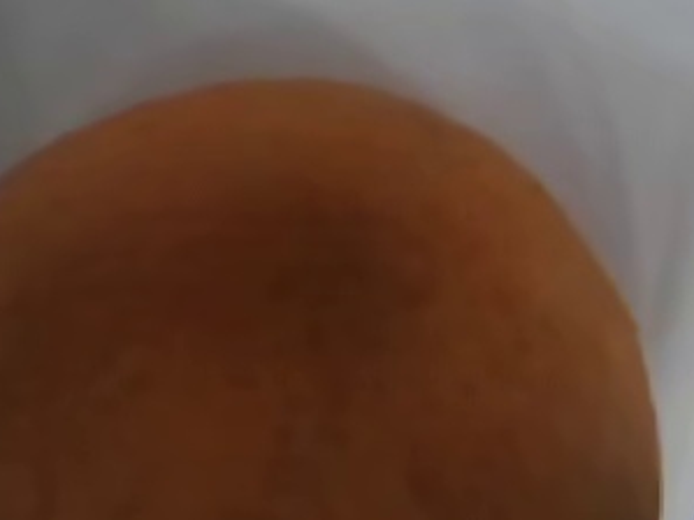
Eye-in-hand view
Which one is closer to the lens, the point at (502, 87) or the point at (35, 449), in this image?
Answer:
The point at (35, 449).
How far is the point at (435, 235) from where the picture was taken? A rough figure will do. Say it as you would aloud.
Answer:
Twelve centimetres.
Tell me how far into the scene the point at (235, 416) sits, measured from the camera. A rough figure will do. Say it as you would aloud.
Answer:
Ten centimetres.
